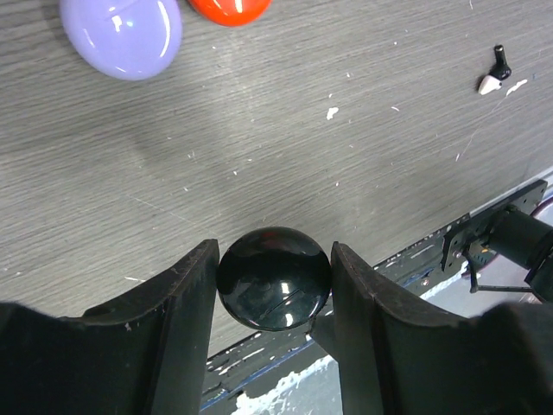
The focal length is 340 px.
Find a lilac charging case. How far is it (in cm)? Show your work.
Location: (127, 38)
Opposite edges: (70, 40), (181, 40)
Span in the image = 181 - 70 = 111 px
Real span ≈ 4.6 cm
Distance = focal length × real span / span in the image = 340 × 4.6 / 111 = 14.1 cm
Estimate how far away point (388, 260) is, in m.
0.384
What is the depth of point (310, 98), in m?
0.229
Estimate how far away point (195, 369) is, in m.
0.081
